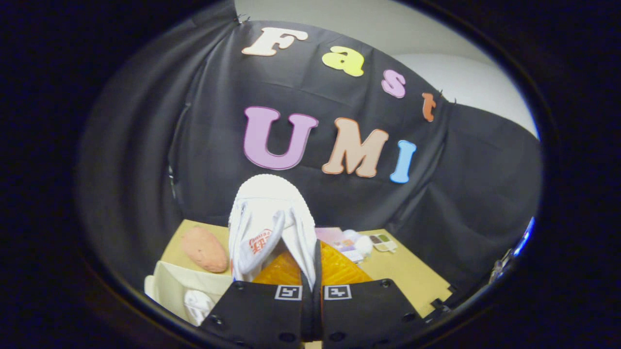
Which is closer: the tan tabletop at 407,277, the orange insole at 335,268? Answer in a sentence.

Looking at the tan tabletop at 407,277 and the orange insole at 335,268, the camera sits closer to the orange insole.

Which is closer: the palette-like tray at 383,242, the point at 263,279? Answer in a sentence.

Looking at the palette-like tray at 383,242 and the point at 263,279, the camera sits closer to the point at 263,279.

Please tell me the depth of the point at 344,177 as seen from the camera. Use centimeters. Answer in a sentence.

Seen from the camera, the point at 344,177 lies at a depth of 83.2 cm.

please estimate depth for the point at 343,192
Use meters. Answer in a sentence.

The range from the camera to the point at 343,192 is 0.862 m.

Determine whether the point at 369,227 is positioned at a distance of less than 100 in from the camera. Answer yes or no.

yes

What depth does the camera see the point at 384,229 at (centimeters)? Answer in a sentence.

The camera is separated from the point at 384,229 by 104.5 cm.

